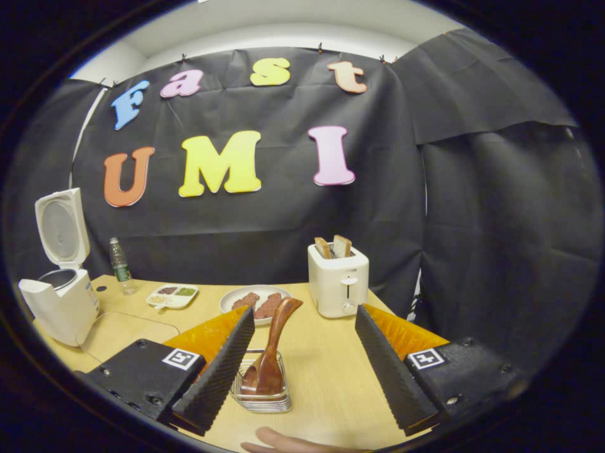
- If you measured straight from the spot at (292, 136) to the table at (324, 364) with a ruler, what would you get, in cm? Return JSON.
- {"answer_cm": 86.9}
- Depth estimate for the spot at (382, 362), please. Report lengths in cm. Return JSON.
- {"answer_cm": 7.8}
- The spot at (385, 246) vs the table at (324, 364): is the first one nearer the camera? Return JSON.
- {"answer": false}
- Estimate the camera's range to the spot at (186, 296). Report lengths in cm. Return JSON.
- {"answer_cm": 51.7}
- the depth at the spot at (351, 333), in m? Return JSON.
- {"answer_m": 0.378}
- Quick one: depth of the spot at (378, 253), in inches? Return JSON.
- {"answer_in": 34.0}
